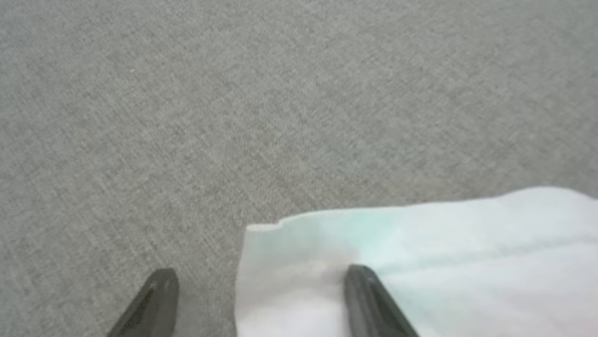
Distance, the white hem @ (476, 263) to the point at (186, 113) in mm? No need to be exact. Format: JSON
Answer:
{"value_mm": 90}
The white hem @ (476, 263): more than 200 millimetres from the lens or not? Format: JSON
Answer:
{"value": false}
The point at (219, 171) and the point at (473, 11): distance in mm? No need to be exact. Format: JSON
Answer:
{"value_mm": 121}
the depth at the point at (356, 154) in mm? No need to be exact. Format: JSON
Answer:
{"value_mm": 122}
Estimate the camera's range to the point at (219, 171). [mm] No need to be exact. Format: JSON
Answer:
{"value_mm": 116}
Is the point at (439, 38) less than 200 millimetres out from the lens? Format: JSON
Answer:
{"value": true}
